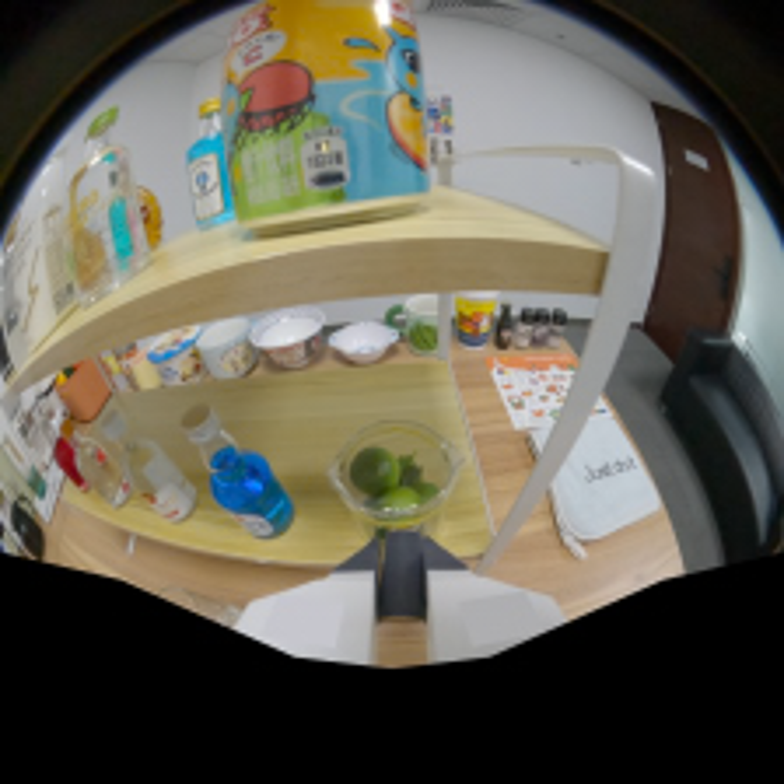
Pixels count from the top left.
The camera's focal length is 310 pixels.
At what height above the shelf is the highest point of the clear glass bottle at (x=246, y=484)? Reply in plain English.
It reaches 3.9 inches.
